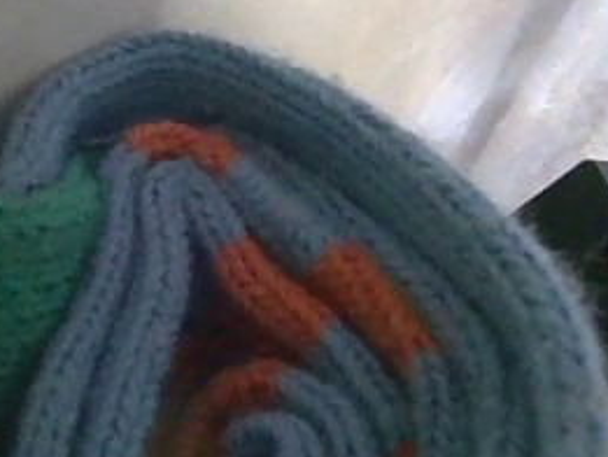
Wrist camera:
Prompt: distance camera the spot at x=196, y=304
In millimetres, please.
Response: 70 mm.

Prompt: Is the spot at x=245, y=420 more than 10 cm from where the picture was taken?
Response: No.

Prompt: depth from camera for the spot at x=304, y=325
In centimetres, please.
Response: 6.8 cm.

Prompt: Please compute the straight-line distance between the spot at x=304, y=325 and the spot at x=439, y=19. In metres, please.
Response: 0.068 m.

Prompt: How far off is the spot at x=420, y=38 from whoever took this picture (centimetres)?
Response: 12.3 cm.

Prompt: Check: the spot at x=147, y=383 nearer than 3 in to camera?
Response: Yes.

